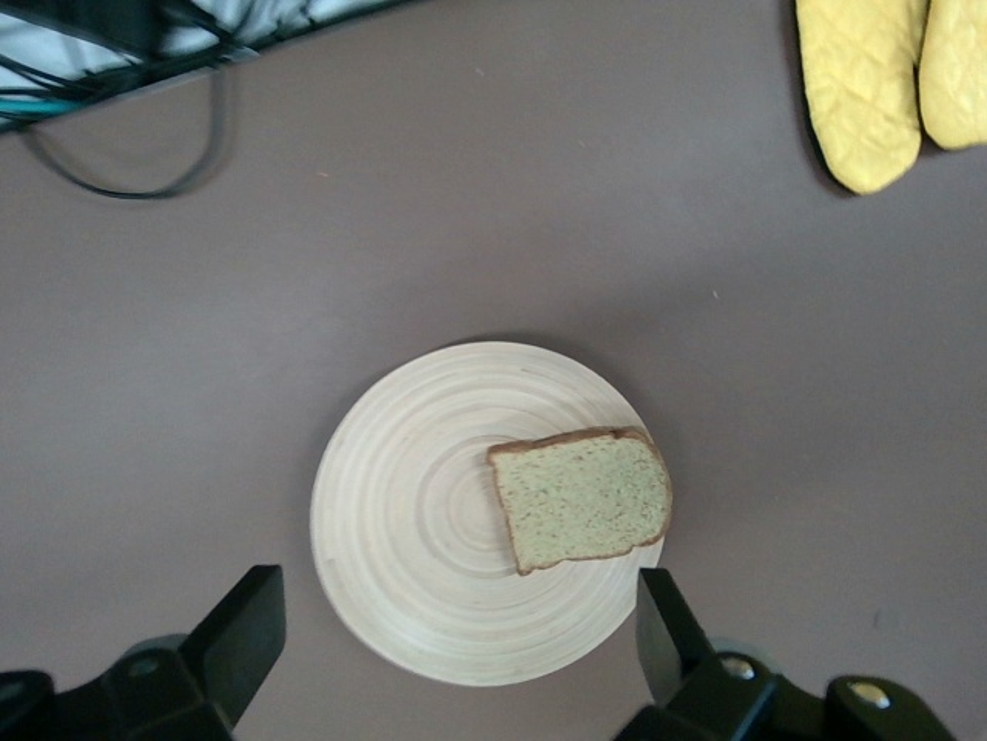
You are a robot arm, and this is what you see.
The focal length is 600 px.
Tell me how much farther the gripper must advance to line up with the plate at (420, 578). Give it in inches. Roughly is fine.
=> 14in
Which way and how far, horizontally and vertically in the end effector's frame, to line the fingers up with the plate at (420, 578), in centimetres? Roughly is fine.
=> left: 6cm, then down: 15cm
